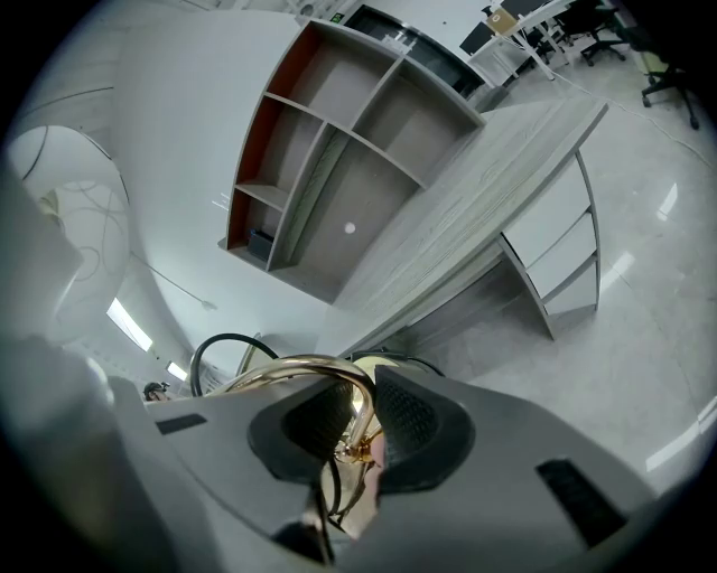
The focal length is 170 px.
<question>Could you estimate how far point column 327, row 372 is from the camera? Reply in plain English.</question>
<answer>That's 9.4 cm.</answer>
<question>Give me the range from the camera to point column 509, row 332. Reply in plain English.</question>
<answer>About 58.1 cm.</answer>
<question>Find the distance between point column 298, row 162 and the camera. Reply in plain English.</question>
<answer>Around 47.9 cm.</answer>
<question>Could you estimate how far point column 383, row 291 is from the camera? Reply in plain English.</question>
<answer>It's roughly 36.0 cm from the lens.</answer>
<question>is point column 299, row 311 further away than 80 cm from cam</question>
<answer>yes</answer>
<question>What's the camera's distance to point column 400, row 237? Reply in plain English.</question>
<answer>42.0 cm.</answer>
<question>How much distance separates the camera from point column 355, row 169? Reply in plain English.</question>
<answer>I'd say 49.1 cm.</answer>
